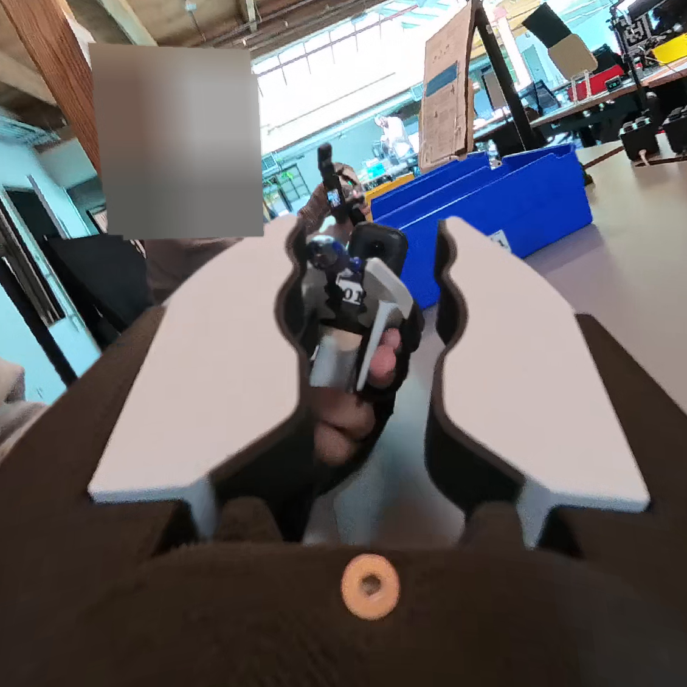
Find the distance between the spot at pixel <554, 25> and the camera. (Unit: millimetres) Answer in a sentence.
The range from the camera to the spot at pixel <554, 25> is 2357 millimeters.
Is the gap between the camera and the spot at pixel <360, 458> smaller than 140 millimeters?
No.
need distance the spot at pixel <636, 402> to the spot at pixel <648, 433>
(Unit: millimetres) Answer in a sentence.
The distance of the spot at pixel <636, 402> from the spot at pixel <648, 433> is about 6 millimeters.
What is the depth value of the spot at pixel <425, 558> (millimetres)? Answer in a sentence.
From the lens, the spot at pixel <425, 558> is about 59 millimeters away.
Depth reading at the spot at pixel <648, 433> (millimetres)? Answer in a sentence.
The distance from the camera to the spot at pixel <648, 433> is 73 millimeters.
